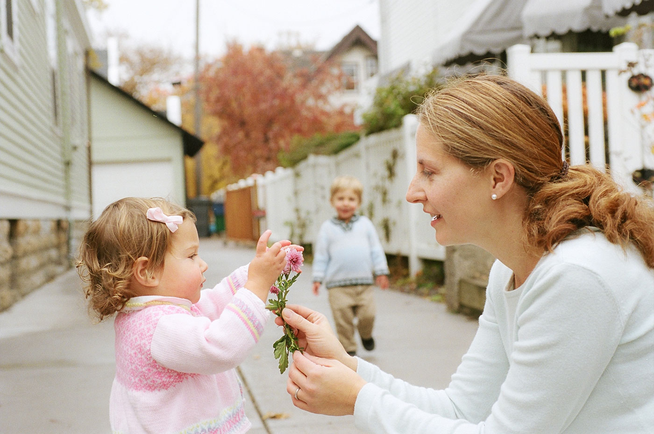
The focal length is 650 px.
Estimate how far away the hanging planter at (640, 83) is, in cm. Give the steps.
Opposite edges: (627, 83), (653, 83)
True size ≈ 23.6 cm
Apparent size = 653 − 627 = 26 px
Depth = focal length × true size ÷ apparent size = 650 × 23.6 ÷ 26 = 590.0 cm
